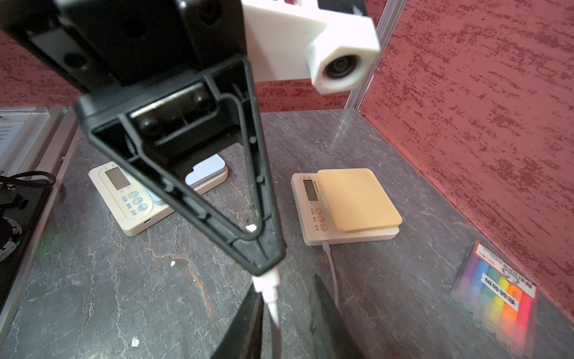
What is the distance that the fingertips are from the beige-topped electronic scale at [345, 208] (inches)? A rough figure will do. about 11 inches
